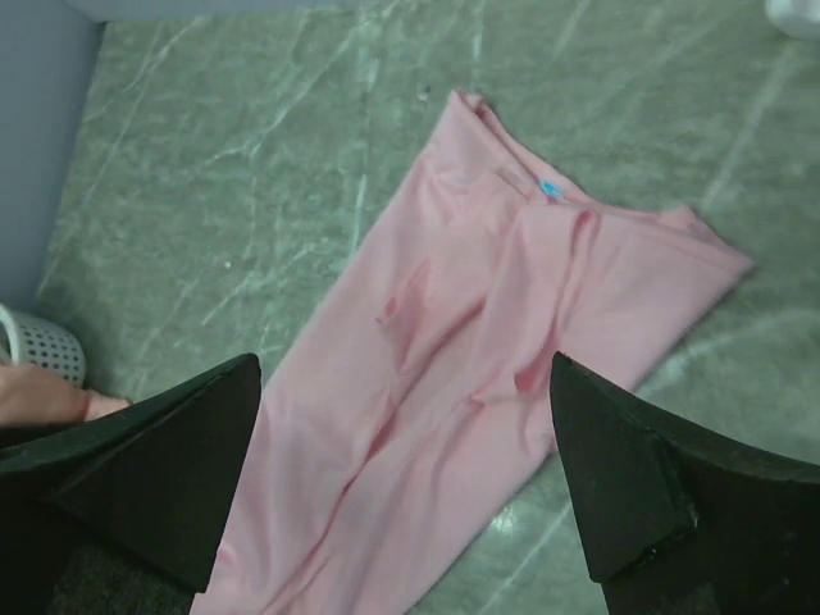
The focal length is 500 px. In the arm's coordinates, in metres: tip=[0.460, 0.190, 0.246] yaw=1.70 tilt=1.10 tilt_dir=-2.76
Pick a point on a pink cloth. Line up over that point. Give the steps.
Pink cloth: pixel (405, 422)
Going straight down, the gripper lands at: (559, 379)
Gap right in the image ≈ -0.121 m
Gap up in the image ≈ -0.033 m
Image right, in the arm's axes = (cos(yaw), sin(yaw)) = (cos(1.70), sin(1.70)) = (-0.129, 0.992)
Image up, in the arm's axes = (-sin(yaw), cos(yaw)) = (-0.992, -0.129)
Move = gap right × image right + gap up × image up = -0.121 × (-0.129, 0.992) + (-0.033) × (-0.992, -0.129) = (0.048, -0.116) m
New position = tip + move = (0.460, 0.190) + (0.048, -0.116) = (0.508, 0.074) m
Distance to move = √(0.048² + (-0.116)²) = 0.126 m
Lined up before the move (within 0.02 m)? 0.126 ≥ 0.02, so no
